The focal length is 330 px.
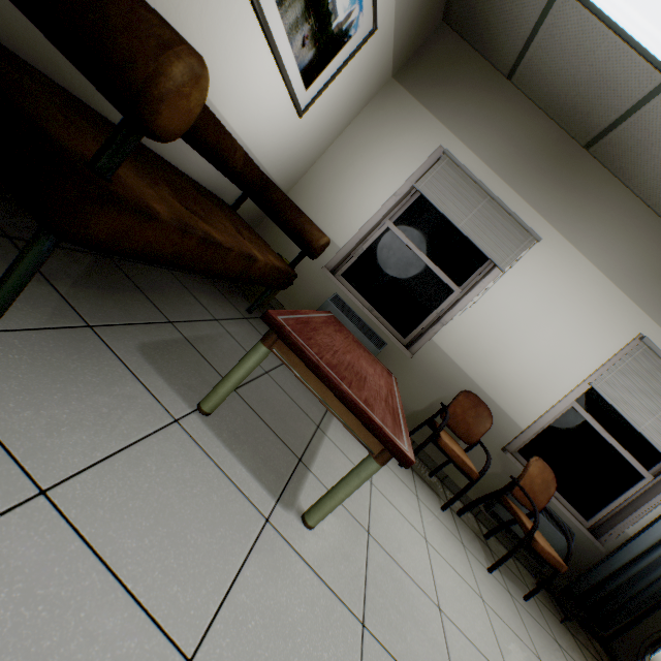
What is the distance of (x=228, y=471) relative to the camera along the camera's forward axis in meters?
1.26

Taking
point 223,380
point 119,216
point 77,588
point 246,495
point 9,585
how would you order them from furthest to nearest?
point 223,380 > point 246,495 > point 119,216 > point 77,588 > point 9,585

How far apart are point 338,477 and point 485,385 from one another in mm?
2255

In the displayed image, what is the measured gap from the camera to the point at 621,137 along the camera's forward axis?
2811 millimetres

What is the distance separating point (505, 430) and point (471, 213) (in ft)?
7.44

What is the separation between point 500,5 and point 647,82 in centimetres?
131

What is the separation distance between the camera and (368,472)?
1.30 metres

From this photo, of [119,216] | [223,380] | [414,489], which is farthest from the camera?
[414,489]

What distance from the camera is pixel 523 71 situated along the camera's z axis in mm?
3047

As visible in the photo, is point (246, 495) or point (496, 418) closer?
point (246, 495)

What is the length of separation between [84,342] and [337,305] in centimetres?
256

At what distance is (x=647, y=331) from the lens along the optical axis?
321 cm

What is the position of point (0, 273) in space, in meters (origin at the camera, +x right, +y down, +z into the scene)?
(-1.14, -0.20, 1.15)

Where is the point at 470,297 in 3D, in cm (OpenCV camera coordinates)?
(144, -34, 341)

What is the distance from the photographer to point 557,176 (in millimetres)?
3248

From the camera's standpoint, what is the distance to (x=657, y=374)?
10.4 feet

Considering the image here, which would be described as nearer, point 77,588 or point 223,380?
point 77,588

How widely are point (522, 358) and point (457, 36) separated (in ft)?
10.9

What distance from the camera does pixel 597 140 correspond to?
119 inches

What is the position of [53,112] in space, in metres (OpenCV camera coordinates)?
(-0.85, -0.67, 1.02)

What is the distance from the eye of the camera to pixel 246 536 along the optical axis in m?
1.09

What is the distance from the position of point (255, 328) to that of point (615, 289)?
136 inches
